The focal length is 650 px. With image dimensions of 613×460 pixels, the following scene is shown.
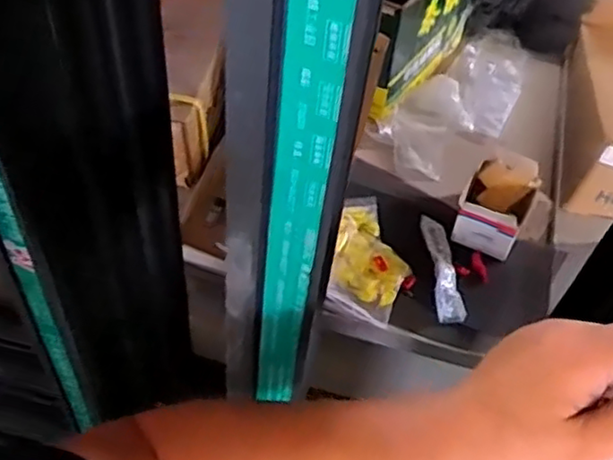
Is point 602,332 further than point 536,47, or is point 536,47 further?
point 536,47

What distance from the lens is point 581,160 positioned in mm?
1178

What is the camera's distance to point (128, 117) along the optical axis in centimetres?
60.0

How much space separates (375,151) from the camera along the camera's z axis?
1.12m

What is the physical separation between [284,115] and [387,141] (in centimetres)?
87.2

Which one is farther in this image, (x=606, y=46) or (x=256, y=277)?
(x=606, y=46)

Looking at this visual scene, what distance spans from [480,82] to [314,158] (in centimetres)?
103.0

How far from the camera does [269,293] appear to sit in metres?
0.39

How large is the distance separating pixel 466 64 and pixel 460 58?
0.02m

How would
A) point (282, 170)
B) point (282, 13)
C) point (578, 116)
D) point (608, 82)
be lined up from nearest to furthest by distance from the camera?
point (282, 13) < point (282, 170) < point (578, 116) < point (608, 82)

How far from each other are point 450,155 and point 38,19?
0.81 meters

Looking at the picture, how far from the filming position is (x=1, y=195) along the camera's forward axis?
0.50 meters

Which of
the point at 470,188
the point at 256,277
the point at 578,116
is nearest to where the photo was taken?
the point at 256,277

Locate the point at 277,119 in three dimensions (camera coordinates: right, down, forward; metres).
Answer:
(-0.013, -0.049, 0.292)

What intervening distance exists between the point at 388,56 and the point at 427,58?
181mm

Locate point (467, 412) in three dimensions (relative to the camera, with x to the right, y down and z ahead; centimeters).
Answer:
(7.5, 8.5, 29.9)

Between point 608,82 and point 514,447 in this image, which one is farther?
point 608,82

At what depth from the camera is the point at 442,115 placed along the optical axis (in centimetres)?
118.3

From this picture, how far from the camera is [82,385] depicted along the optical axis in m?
0.70

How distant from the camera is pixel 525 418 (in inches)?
10.86

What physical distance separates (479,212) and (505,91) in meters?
0.39

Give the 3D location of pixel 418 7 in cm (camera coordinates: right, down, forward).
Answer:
(18.3, -36.0, 106.6)

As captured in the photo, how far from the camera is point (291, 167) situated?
1.014ft
